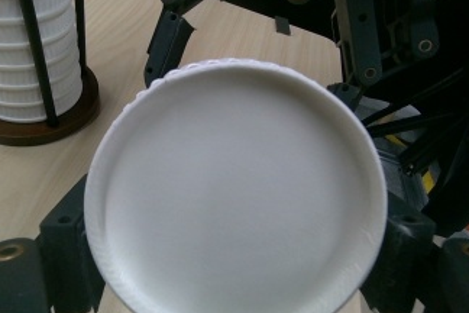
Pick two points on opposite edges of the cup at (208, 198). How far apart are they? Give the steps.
Actual span ≈ 6.6 cm
Opposite edges: (84, 198), (387, 198)
Apparent span = 387 − 84 = 303 px
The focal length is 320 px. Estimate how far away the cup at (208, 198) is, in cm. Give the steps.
Depth = focal length × actual span / apparent span = 320 × 6.6 / 303 = 7.0 cm
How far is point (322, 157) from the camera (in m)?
0.069
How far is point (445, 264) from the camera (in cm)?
6.1
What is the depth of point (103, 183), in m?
0.070
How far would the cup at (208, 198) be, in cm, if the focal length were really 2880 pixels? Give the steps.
Depth = focal length × actual span / apparent span = 2880 × 6.6 / 303 = 62.7 cm
